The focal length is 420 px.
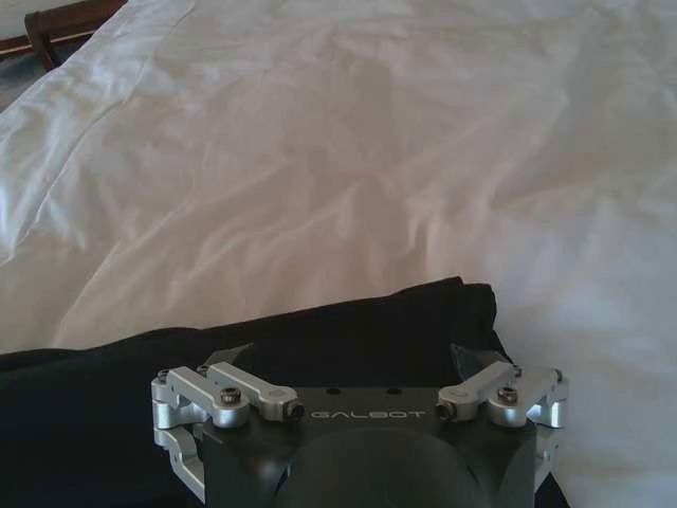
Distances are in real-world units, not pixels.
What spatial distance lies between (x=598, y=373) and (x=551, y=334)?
0.03 metres

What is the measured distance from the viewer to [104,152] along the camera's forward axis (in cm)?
48.3

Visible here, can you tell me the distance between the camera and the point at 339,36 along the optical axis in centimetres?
57.9

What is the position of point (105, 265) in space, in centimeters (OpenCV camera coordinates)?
(-20.4, 0.6, 37.0)

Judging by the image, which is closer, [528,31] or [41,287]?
[41,287]

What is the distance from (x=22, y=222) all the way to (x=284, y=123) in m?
0.30

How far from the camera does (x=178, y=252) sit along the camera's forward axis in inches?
14.14

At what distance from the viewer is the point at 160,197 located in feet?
1.39

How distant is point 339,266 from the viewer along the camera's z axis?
1.039 feet

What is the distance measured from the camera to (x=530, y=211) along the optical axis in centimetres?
30.3

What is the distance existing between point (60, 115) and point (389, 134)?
538 mm

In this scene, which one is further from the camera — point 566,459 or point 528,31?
point 528,31

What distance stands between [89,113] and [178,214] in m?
0.33

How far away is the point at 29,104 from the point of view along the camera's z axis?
71.3cm

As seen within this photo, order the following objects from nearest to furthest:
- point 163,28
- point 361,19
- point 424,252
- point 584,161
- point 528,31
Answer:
point 424,252, point 584,161, point 528,31, point 361,19, point 163,28

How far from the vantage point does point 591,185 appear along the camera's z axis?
30.8 cm

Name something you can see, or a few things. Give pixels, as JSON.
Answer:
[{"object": "dark cloth", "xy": [349, 316]}]

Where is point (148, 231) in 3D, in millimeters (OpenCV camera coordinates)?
(-175, -25, 391)
